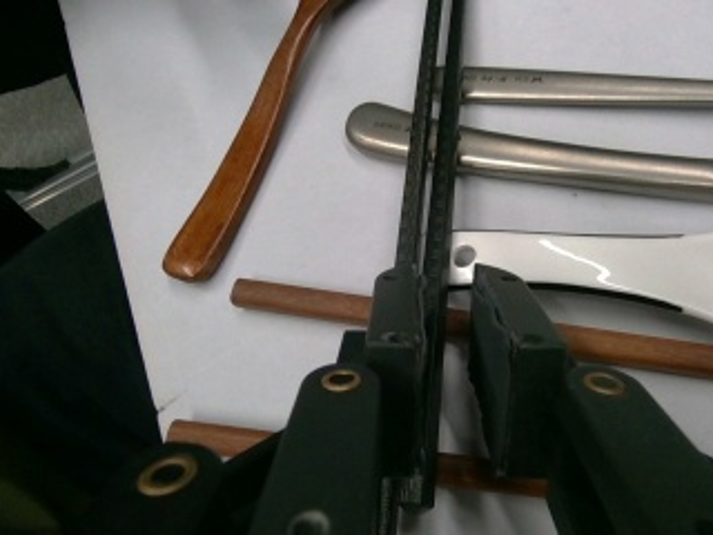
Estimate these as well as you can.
1. The point at (x=524, y=371): less than 0.11 m from camera?
yes
2. What's the camera's distance to the point at (x=553, y=85), in m? Just the number.
0.140
3. If I'm looking through this camera, how far away is the point at (x=25, y=458), in m? Just the number.
0.200
4. What is the Euclidean distance between the point at (x=611, y=232) and the point at (x=121, y=339), in m? Just the number.
0.218
